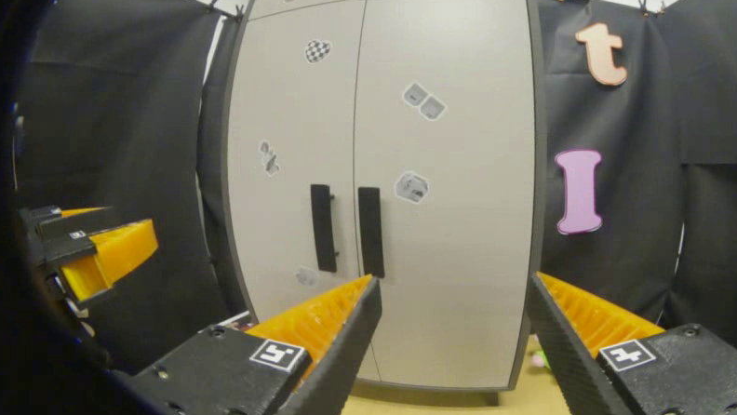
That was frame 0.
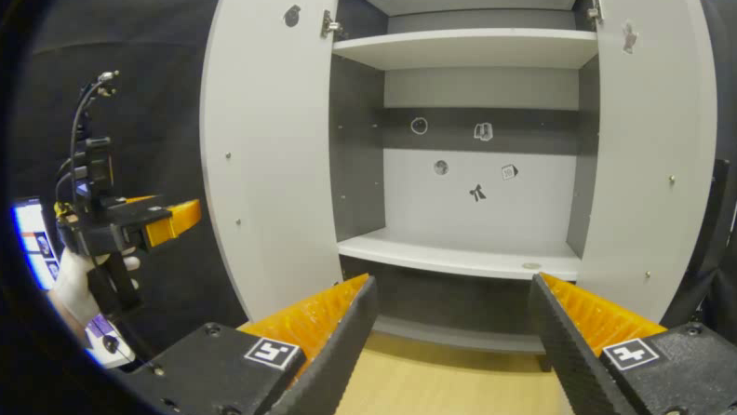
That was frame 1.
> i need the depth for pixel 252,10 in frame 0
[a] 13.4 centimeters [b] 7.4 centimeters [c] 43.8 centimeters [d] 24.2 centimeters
c
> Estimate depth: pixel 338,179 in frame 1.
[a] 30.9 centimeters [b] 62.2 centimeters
b
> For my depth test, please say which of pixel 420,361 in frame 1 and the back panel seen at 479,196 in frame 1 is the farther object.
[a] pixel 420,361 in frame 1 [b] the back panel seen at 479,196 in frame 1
b
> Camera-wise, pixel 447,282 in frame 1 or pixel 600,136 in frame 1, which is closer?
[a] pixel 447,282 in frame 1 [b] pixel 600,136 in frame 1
b
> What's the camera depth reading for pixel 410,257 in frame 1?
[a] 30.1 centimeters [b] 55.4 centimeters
b
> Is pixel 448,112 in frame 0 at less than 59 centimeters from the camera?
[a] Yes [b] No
a
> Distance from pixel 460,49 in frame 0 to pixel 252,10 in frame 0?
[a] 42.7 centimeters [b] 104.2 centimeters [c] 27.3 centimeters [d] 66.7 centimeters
a
